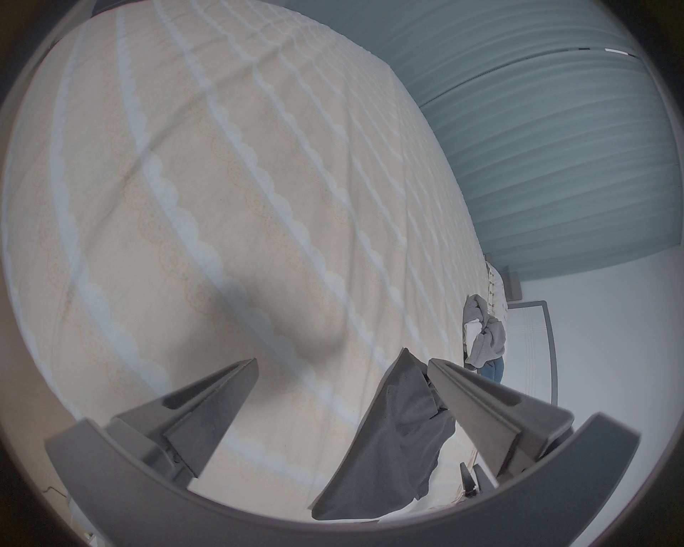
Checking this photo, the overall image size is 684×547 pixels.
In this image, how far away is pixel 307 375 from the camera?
0.142m

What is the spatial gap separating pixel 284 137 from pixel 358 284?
17.8cm

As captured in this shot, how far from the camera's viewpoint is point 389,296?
0.777 ft

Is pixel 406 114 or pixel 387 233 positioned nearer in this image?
pixel 387 233

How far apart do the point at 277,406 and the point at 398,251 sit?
24.0 centimetres

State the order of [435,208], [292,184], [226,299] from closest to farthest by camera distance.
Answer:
[226,299]
[292,184]
[435,208]

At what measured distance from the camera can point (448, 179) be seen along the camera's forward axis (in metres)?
0.716

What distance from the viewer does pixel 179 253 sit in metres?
0.094

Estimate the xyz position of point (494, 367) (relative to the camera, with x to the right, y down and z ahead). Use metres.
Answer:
(0.609, 0.372, 0.550)

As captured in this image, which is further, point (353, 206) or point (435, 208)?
point (435, 208)

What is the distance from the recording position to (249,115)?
0.137m

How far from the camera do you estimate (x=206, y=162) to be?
0.110m

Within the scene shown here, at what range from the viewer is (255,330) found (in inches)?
4.82

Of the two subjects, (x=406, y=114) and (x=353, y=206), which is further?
(x=406, y=114)

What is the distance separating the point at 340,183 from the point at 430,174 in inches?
17.84

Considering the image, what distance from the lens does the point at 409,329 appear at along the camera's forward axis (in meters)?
0.260

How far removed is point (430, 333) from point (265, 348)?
0.292 meters

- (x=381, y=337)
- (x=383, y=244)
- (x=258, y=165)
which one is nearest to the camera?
(x=258, y=165)

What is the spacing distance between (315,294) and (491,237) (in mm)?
1739

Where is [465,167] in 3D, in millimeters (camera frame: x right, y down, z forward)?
(904, -766, 1062)

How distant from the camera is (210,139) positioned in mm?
112

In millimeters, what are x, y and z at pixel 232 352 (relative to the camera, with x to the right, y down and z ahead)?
(-72, 53, 108)

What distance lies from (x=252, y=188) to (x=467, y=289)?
2.285ft
